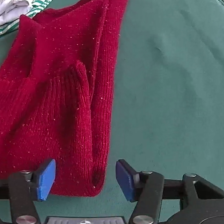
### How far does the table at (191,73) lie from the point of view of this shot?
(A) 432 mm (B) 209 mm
B

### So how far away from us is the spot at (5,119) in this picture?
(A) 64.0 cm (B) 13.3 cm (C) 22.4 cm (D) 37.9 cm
C

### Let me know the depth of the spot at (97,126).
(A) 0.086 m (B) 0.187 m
B

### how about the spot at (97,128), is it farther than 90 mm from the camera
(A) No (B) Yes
B

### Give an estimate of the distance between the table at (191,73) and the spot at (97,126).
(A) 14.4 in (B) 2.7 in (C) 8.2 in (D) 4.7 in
D

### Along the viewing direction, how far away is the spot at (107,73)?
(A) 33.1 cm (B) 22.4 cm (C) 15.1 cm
B

